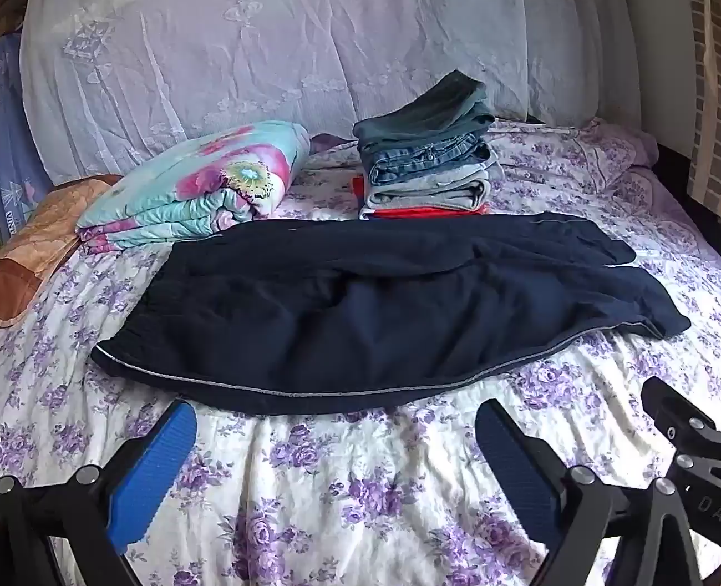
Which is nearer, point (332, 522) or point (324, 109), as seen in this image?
point (332, 522)

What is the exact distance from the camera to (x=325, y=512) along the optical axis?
0.638ft

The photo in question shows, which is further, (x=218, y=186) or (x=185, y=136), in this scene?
(x=185, y=136)

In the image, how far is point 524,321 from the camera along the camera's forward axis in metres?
0.327

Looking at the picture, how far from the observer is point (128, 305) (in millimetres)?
384

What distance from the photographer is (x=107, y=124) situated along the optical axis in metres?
0.687

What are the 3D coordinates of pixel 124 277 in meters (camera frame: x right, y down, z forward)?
(-0.368, -0.028, 0.443)

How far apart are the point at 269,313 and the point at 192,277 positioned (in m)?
0.138

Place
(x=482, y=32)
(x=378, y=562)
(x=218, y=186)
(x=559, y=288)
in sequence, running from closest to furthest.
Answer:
1. (x=378, y=562)
2. (x=559, y=288)
3. (x=218, y=186)
4. (x=482, y=32)

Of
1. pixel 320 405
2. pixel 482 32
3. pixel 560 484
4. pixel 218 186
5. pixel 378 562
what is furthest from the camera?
pixel 482 32

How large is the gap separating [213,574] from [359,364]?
8.37 inches

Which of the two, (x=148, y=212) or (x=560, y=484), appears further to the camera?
(x=148, y=212)

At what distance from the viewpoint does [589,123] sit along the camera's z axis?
0.698 metres

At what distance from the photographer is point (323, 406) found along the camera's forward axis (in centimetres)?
26.1

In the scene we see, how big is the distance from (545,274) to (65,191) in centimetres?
109.1

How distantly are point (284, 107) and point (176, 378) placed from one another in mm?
751

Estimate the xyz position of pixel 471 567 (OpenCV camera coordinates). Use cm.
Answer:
(7.3, 16.7, 15.2)

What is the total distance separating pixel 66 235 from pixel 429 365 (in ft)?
2.497

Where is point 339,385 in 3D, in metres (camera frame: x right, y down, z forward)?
(-0.017, 0.079, 0.283)

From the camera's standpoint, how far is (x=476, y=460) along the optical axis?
0.714 ft

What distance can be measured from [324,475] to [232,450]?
0.074 meters

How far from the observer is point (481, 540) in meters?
0.167

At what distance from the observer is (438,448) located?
0.231 metres
